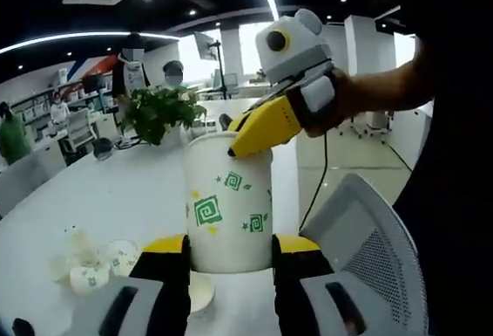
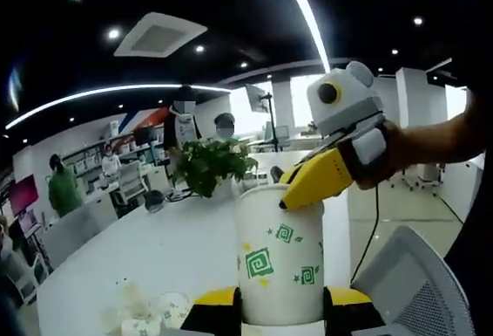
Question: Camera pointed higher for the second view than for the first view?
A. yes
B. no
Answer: A

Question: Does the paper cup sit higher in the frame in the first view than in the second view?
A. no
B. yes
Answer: B

